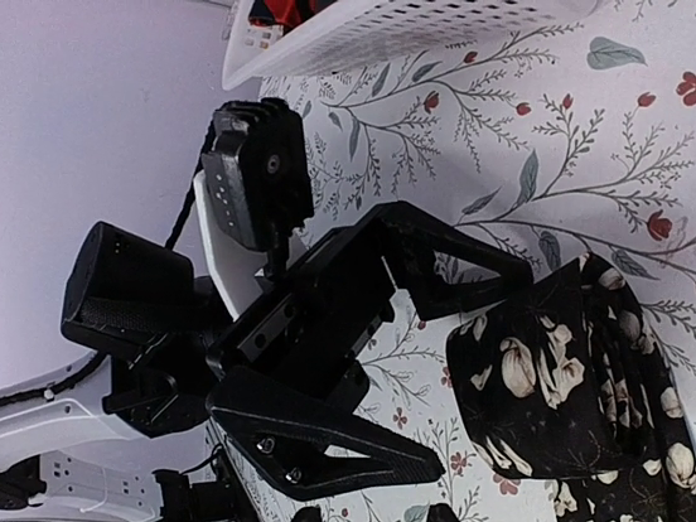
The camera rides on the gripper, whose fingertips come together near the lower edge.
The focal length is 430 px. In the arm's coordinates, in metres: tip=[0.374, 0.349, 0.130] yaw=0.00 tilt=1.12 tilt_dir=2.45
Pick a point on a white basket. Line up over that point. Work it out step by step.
White basket: at (358, 32)
Going straight down, the gripper lands at: (552, 466)
Gap right in the picture ≈ -0.062 m
Gap up in the picture ≈ 0.213 m
Picture right, in the arm's axes = (cos(yaw), sin(yaw)) = (cos(0.00), sin(0.00)) = (1.000, 0.000)
Picture up, in the arm's axes = (-sin(yaw), cos(yaw)) = (0.000, 1.000)
Move = gap right × picture right + gap up × picture up = -0.062 × (1.000, 0.000) + 0.213 × (0.000, 1.000) = (-0.062, 0.213) m
Goal = tip + move = (0.374, 0.349) + (-0.062, 0.213) = (0.312, 0.562) m
Length of the move = √((-0.062)² + 0.213²) = 0.222 m
Already lined up (within 0.02 m)? 0.222 ≥ 0.02, so no
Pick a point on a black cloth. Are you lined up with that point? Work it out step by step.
Black cloth: at (565, 394)
Going straight down, the gripper lands at: (552, 466)
Gap right in the picture ≈ 0.011 m
Gap up in the picture ≈ 0.027 m
Picture right, in the arm's axes = (cos(yaw), sin(yaw)) = (cos(0.00), sin(0.00)) = (1.000, 0.000)
Picture up, in the arm's axes = (-sin(yaw), cos(yaw)) = (0.000, 1.000)
Move = gap right × picture right + gap up × picture up = 0.011 × (1.000, 0.000) + 0.027 × (0.000, 1.000) = (0.011, 0.027) m
Goal = tip + move = (0.374, 0.349) + (0.011, 0.027) = (0.385, 0.376) m
Length of the move = √(0.011² + 0.027²) = 0.029 m
Lined up (within 0.02 m)? 0.029 ≥ 0.02, so no
